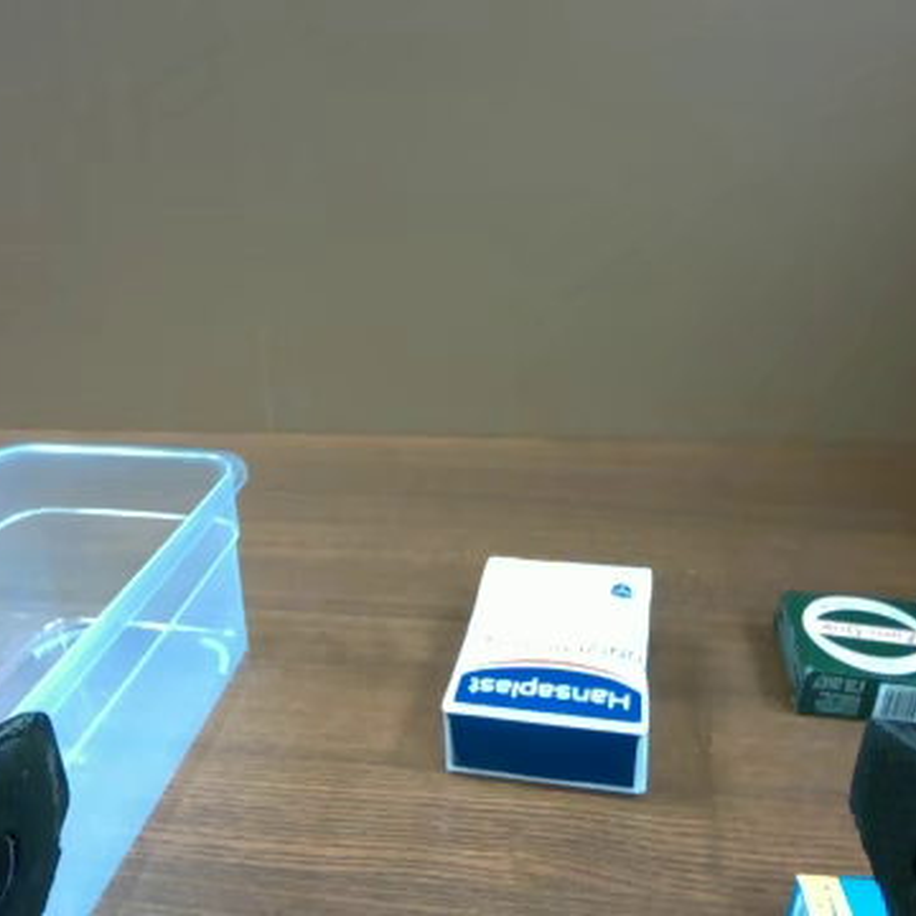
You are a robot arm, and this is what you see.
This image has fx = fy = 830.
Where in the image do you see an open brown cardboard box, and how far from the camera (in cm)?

I don't see an open brown cardboard box.

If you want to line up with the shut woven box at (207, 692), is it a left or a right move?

This photo doesn't show any shut woven box.

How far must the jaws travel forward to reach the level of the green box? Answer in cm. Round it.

It's 22 cm.

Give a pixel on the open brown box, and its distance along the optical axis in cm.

I'd need a view that shows the open brown box, and this one doesn't.

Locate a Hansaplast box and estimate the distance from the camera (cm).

(553, 667), 33 cm

